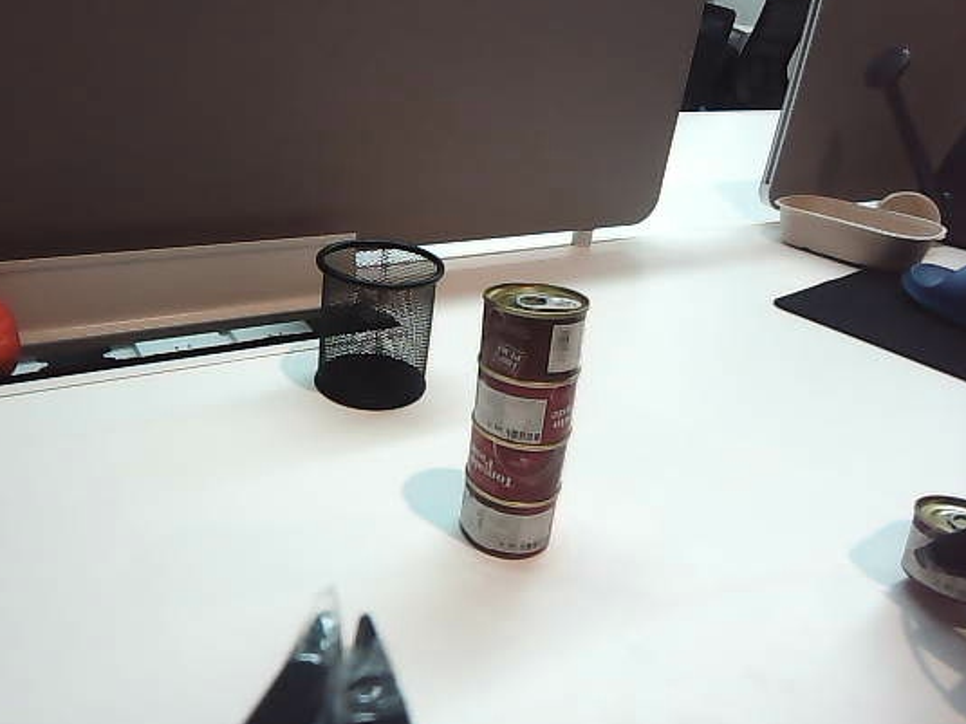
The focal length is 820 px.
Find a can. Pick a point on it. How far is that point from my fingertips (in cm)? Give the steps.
Where the fingertips would meet: at (339, 648), depth ≈ 9.5 cm
Can: at (535, 322), depth ≈ 39.6 cm
Ahead = object depth - fingertip depth = 39.6 - 9.5 = 30.1 cm
Right of the fingertips ≈ 6.5 cm
Down from the fingertips ≈ -3.7 cm
Total distance = sqrt(ahead^2 + right^2 + down^2) = sqrt(30.1^2 + 6.5^2 + (-3.7)^2) = 31.0 cm
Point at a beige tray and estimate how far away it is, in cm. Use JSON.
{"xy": [887, 235], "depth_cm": 94.9}
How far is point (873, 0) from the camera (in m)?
1.032
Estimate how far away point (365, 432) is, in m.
0.553
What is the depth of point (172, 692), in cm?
35.1
